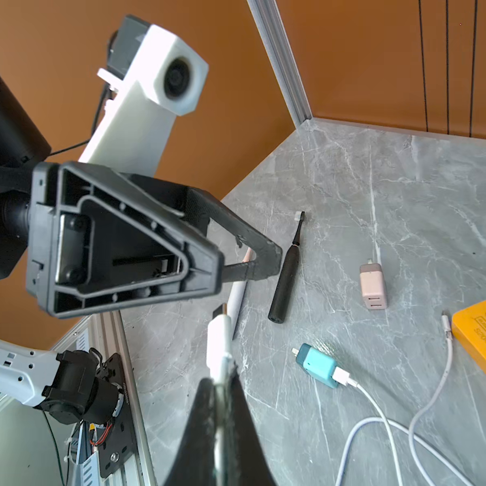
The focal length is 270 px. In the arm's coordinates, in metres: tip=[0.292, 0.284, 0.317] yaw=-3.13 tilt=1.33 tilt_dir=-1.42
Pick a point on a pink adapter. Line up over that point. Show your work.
Pink adapter: at (373, 286)
Spot straight below the gripper: below the picture
Gap right in the picture ≈ 0.083 m
Gap up in the picture ≈ 0.189 m
Picture right, in the arm's axes = (cos(yaw), sin(yaw)) = (cos(-3.13), sin(-3.13)) = (-1.000, -0.012)
Picture up, in the arm's axes = (-sin(yaw), cos(yaw)) = (0.012, -1.000)
Move = gap right × picture right + gap up × picture up = 0.083 × (-1.000, -0.012) + 0.189 × (0.012, -1.000) = (-0.081, -0.190) m
New position = tip + move = (0.292, 0.284) + (-0.081, -0.190) = (0.211, 0.094) m
Distance to move = √((-0.081)² + (-0.190)²) = 0.207 m
Lined up already (within 0.02 m)? 0.207 ≥ 0.02, so no
